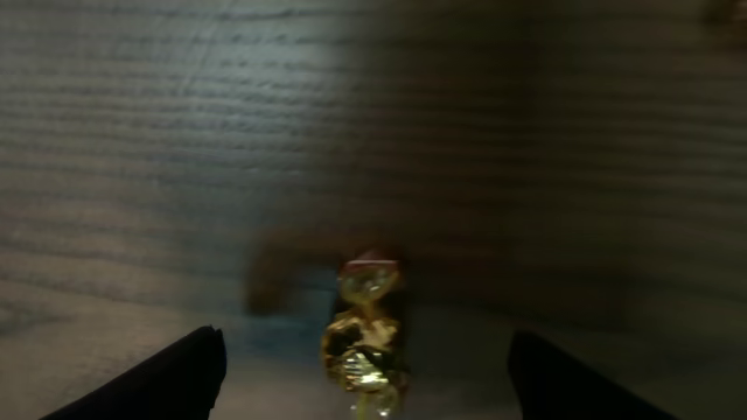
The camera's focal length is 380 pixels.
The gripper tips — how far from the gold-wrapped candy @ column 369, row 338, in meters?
0.004

